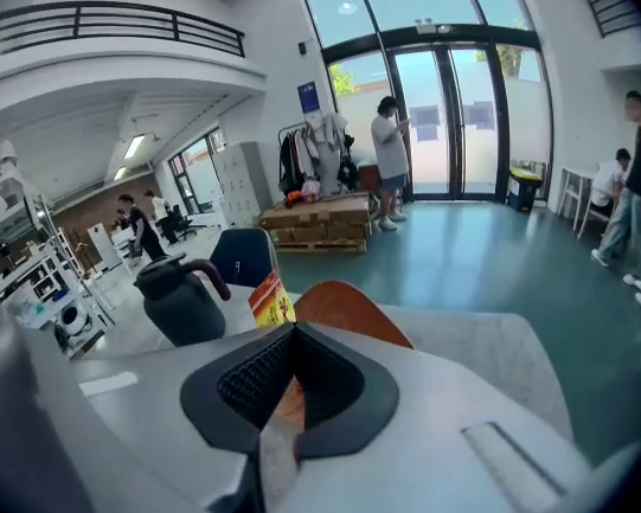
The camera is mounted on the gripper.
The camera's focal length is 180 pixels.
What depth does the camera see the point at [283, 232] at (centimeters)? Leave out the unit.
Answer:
201.1
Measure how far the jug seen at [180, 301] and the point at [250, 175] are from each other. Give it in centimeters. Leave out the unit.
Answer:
310.5
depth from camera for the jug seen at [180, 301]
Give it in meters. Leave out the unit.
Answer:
0.273
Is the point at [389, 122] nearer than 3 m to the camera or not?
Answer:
Yes.
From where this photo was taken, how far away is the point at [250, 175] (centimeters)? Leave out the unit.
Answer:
281.1
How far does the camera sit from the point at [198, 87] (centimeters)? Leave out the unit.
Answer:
131.8
